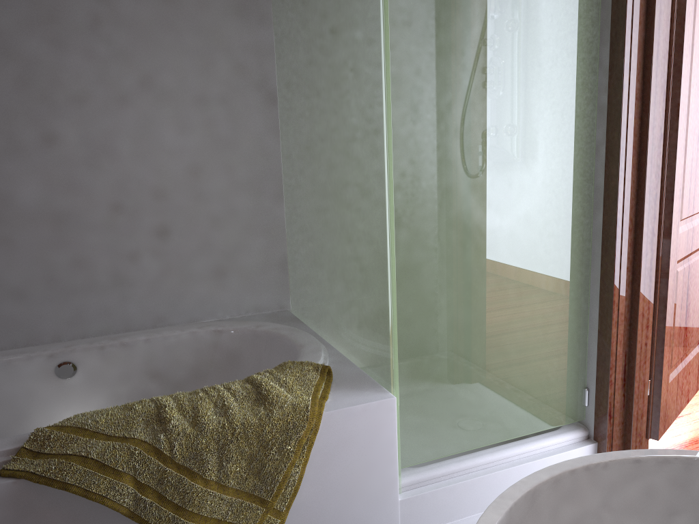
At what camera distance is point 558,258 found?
6.35ft

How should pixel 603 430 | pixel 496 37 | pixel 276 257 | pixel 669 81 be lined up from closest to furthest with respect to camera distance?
pixel 496 37 → pixel 669 81 → pixel 603 430 → pixel 276 257

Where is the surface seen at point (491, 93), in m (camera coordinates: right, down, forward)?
(0.41, -0.48, 1.74)

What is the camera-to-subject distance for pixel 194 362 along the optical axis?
2.33 m

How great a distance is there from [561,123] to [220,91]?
4.29 feet

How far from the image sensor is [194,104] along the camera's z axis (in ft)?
7.78

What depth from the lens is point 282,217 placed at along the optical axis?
2.58m

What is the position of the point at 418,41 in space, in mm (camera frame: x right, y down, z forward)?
(186, -591, 1624)

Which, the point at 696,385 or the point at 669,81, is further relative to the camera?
the point at 696,385

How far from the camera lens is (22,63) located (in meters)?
2.13

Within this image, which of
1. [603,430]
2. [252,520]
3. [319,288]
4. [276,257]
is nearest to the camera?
[252,520]

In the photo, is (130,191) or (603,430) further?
(130,191)

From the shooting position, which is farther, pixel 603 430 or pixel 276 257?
pixel 276 257

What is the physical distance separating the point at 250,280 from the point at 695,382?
1.83m

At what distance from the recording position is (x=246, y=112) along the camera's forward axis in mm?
2453

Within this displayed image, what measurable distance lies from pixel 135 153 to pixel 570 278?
1644 millimetres

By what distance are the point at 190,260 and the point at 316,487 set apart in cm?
116

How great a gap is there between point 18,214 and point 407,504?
1.69 m

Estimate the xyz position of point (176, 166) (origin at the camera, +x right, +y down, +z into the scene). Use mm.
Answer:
(-681, -375, 2382)

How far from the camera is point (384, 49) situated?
1565 millimetres

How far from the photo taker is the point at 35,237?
7.33 feet

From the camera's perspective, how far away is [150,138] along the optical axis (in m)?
2.33

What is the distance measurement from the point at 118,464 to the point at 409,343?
832 millimetres
